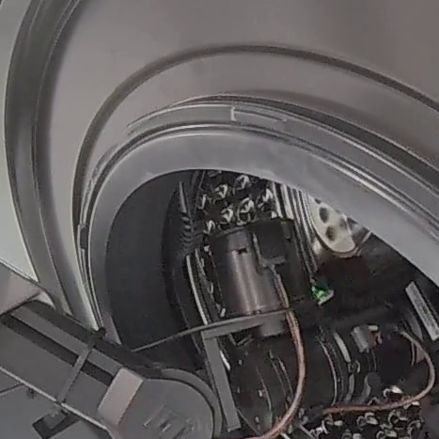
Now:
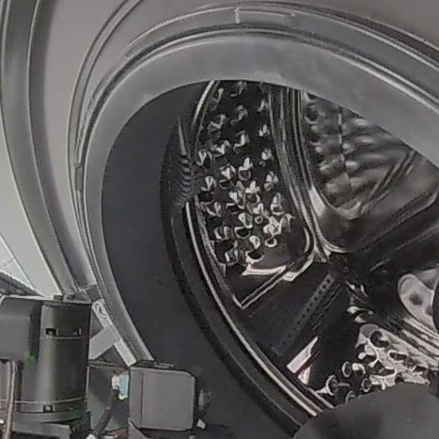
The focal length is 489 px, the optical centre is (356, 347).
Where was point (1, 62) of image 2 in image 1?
[7, 129]
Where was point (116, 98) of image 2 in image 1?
[118, 172]
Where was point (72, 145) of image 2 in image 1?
[77, 208]
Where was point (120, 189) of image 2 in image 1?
[122, 247]
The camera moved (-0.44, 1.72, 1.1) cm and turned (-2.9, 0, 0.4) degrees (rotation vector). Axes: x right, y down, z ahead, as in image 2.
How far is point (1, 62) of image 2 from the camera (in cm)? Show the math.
Same point in image 1: (7, 129)
Lens distortion: too large to triangulate
Depth by eye ~ 20.1 cm
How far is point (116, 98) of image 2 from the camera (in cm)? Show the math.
Same point in image 1: (118, 172)
Lens distortion: too large to triangulate
Depth by eye ~ 17.5 cm
